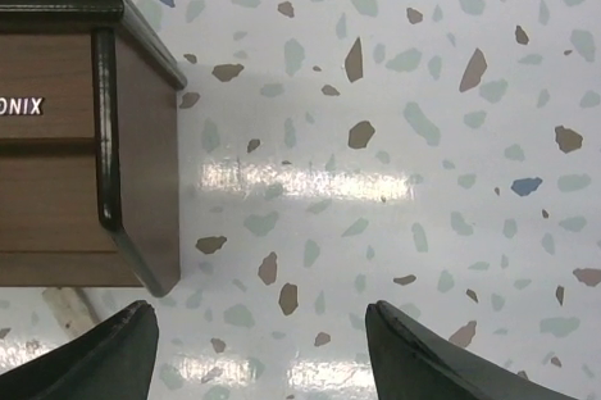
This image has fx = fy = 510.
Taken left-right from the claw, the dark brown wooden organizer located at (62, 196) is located 9.1 cm to the left.
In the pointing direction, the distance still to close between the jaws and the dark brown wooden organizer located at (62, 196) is 8.4 cm.
